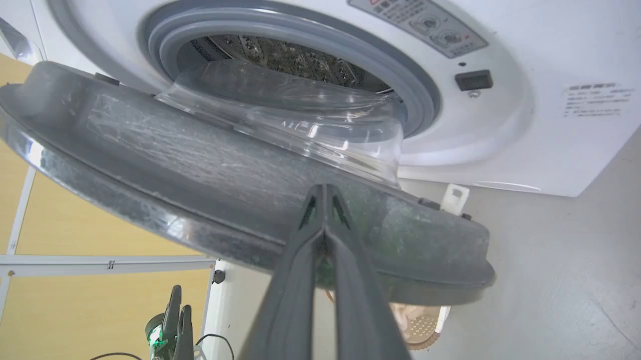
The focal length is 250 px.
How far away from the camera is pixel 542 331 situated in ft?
1.49

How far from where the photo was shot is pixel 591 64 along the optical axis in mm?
116

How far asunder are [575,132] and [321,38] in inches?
8.51

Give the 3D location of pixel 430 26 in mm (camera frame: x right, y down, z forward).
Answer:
(62, -84, 135)

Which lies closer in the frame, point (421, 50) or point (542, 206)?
point (421, 50)

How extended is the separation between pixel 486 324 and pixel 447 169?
368 mm

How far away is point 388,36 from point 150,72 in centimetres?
28.1

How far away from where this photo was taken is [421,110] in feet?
0.79

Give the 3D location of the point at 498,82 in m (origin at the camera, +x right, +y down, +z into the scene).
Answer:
(0.122, -0.065, 0.166)

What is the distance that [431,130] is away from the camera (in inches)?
11.70

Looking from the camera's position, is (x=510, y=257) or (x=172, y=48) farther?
(x=510, y=257)

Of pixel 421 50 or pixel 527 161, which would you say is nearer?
pixel 421 50

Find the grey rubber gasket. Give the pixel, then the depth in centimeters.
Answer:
[300,37], 16.9 centimeters

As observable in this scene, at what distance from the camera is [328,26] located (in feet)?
0.52

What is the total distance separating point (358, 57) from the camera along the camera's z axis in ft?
0.59

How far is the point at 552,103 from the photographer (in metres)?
0.16

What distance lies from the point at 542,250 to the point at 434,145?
37.3cm

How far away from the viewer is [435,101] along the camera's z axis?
22.6cm
